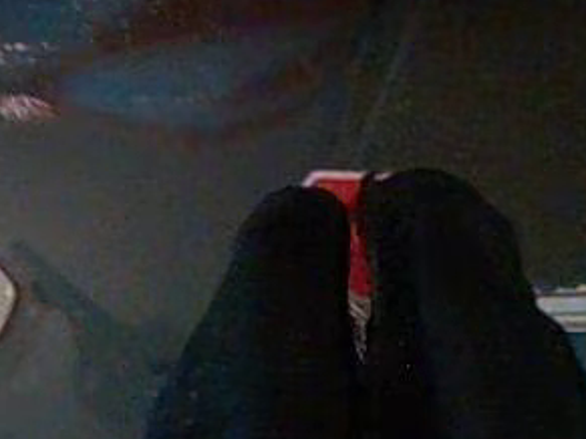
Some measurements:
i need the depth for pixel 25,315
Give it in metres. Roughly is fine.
In this image, the depth of pixel 25,315 is roughly 0.14 m.

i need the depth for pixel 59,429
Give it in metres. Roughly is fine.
In this image, the depth of pixel 59,429 is roughly 0.14 m.

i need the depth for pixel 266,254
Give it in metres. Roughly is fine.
In this image, the depth of pixel 266,254 is roughly 0.08 m.

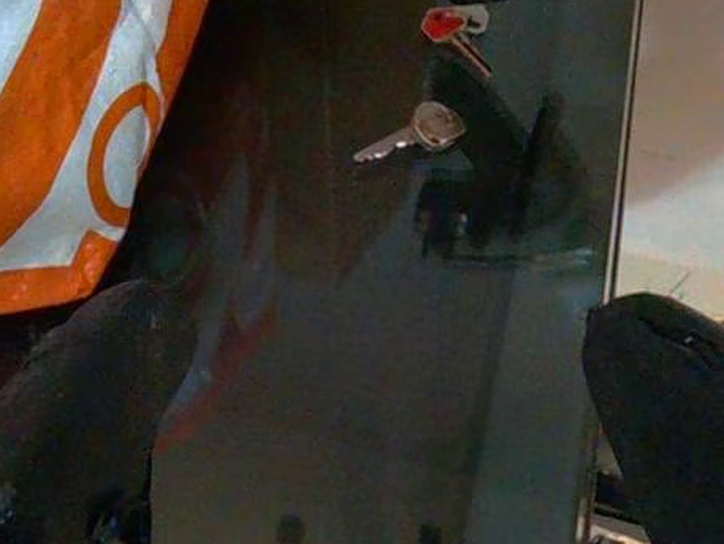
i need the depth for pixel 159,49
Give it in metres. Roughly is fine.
In this image, the depth of pixel 159,49 is roughly 0.26 m.

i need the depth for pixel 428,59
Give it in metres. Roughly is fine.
In this image, the depth of pixel 428,59 is roughly 0.35 m.

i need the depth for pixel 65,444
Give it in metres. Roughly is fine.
In this image, the depth of pixel 65,444 is roughly 0.06 m.

